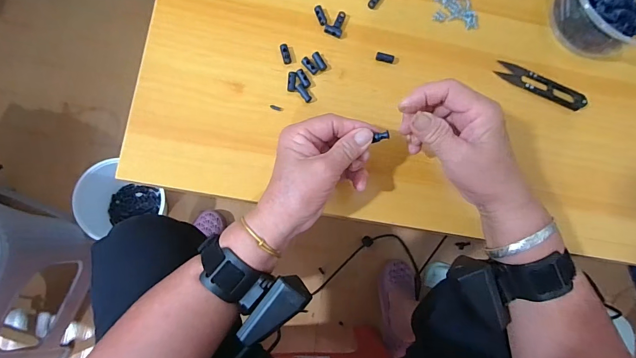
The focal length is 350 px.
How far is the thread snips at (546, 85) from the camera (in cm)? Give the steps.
Opposite edges: (497, 63), (588, 103)
Real size ≈ 10.6 cm
Size in the image = sqrt((588 - 497)^2 + (103 - 63)^2) = 99 px
Depth = focal length * real size / size in the image = 350 * 10.6 / 99 = 37.5 cm
